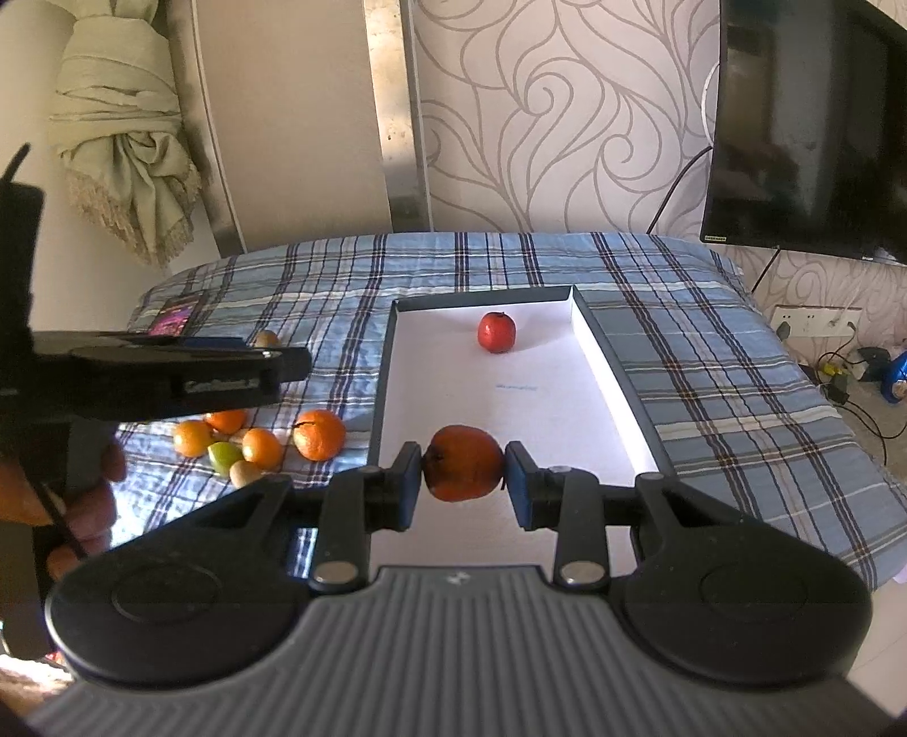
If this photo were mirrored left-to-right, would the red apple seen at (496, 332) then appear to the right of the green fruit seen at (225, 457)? No.
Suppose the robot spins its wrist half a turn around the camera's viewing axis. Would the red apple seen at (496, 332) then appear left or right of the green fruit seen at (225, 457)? Left.
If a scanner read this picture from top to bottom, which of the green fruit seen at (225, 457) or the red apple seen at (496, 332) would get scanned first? The red apple.
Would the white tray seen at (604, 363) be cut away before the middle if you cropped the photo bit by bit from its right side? Yes.
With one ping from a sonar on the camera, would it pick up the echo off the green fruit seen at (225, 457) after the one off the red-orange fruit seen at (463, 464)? Yes.
